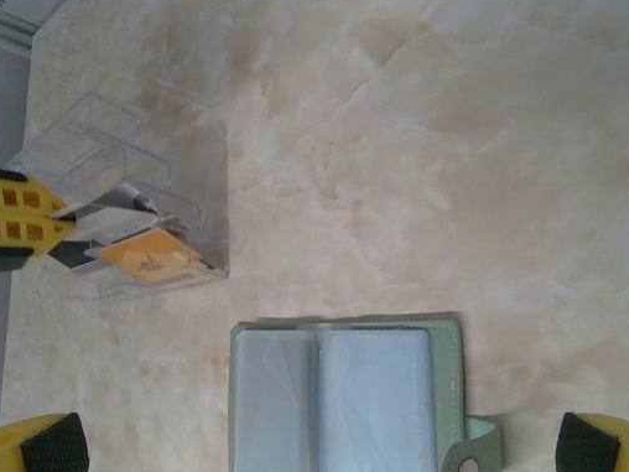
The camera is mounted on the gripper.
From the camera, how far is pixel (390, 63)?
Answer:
0.260 meters
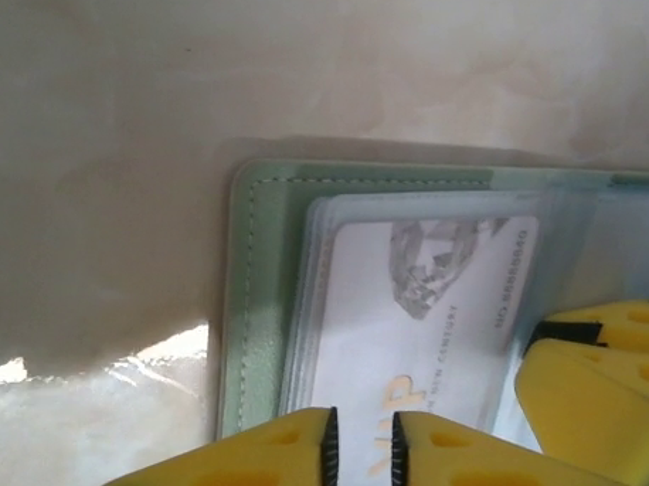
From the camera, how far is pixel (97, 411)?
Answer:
0.105 meters
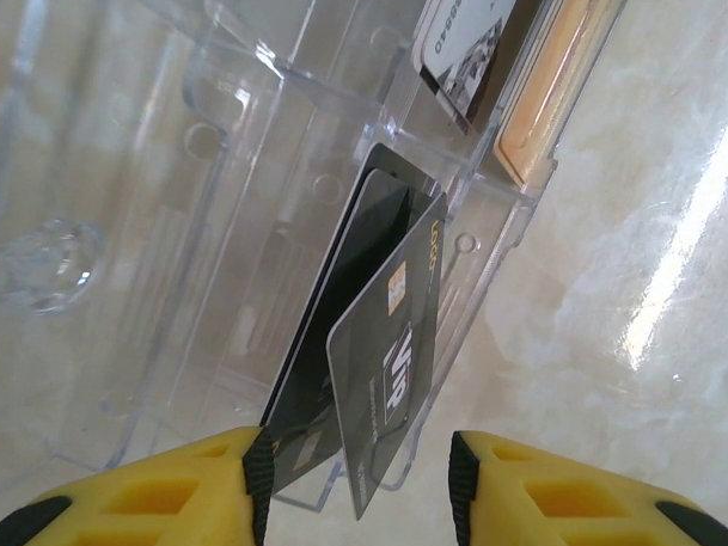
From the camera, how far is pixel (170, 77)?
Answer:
0.156 meters
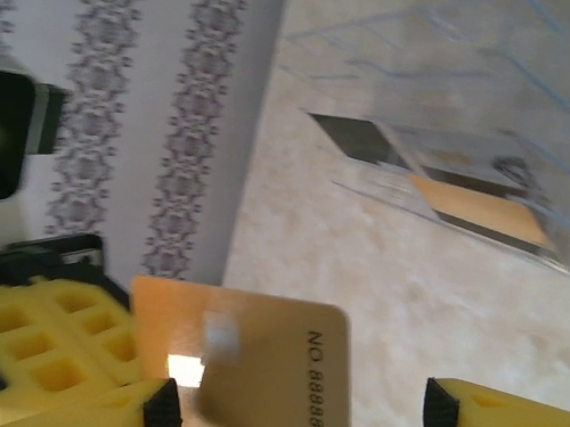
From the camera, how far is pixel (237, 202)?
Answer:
0.708 meters
